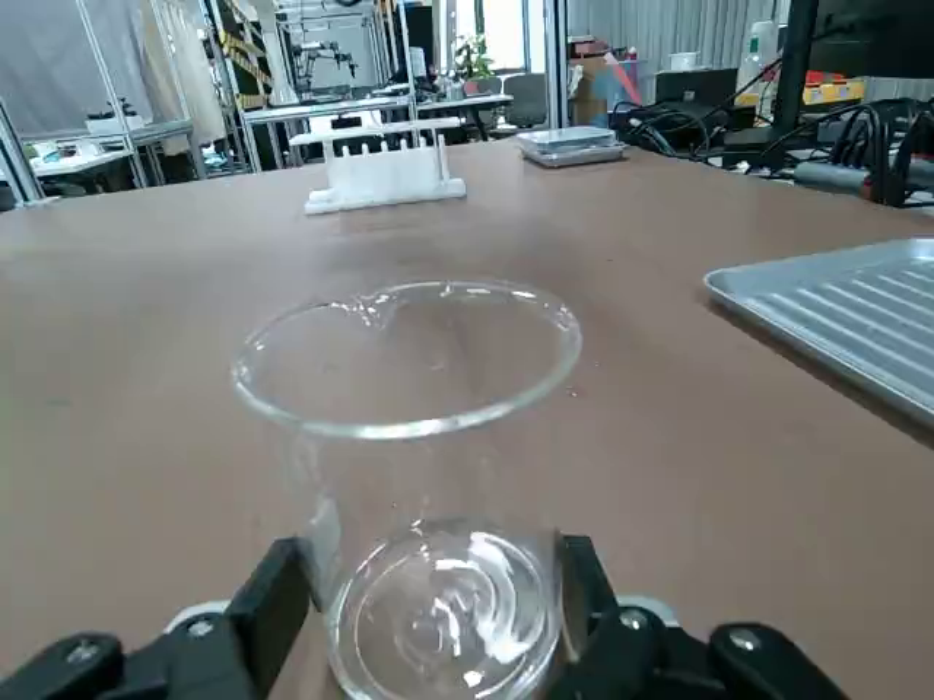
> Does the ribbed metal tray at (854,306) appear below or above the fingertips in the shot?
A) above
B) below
A
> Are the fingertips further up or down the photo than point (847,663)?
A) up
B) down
A
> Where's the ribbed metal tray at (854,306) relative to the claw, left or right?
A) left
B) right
B
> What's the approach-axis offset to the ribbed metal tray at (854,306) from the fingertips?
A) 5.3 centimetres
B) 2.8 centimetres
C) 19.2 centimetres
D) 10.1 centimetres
C
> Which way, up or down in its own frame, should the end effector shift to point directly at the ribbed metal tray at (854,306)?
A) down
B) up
B
